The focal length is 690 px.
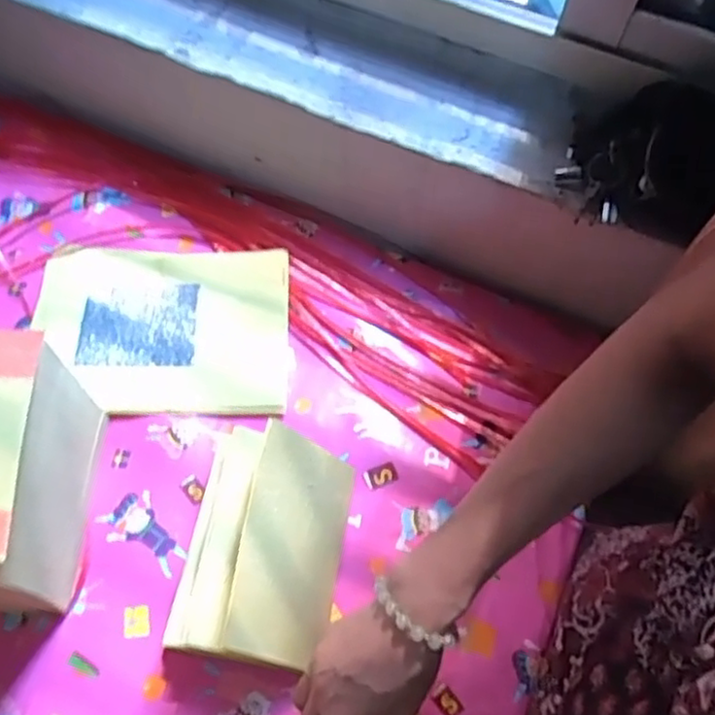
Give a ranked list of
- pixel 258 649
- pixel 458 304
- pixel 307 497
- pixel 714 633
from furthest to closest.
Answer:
pixel 458 304 > pixel 307 497 > pixel 258 649 > pixel 714 633

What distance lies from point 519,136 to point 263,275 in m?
0.266

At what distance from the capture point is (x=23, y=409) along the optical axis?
427mm

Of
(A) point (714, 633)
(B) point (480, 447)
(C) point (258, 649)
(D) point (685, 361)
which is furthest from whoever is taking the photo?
(B) point (480, 447)

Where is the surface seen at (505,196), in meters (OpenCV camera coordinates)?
(0.128, -0.138, 0.591)

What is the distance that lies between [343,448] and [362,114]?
29.4cm

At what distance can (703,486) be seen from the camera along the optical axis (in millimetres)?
588

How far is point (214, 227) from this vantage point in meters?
0.690

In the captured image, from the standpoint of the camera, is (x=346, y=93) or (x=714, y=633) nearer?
(x=714, y=633)

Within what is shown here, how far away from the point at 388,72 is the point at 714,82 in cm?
27.2

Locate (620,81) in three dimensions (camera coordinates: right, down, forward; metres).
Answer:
(0.220, -0.231, 0.574)

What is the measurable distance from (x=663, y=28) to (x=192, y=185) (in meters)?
0.454

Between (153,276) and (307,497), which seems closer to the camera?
(307,497)

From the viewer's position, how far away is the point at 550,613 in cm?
54.2

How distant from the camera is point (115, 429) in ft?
1.947

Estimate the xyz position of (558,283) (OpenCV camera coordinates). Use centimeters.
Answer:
(18.7, -6.9, 64.0)

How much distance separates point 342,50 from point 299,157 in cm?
10.5

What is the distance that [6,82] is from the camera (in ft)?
2.485

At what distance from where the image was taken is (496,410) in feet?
2.007

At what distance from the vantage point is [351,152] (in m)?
0.631

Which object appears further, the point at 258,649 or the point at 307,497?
the point at 307,497

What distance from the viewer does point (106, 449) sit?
587mm

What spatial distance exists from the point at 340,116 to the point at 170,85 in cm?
18.0
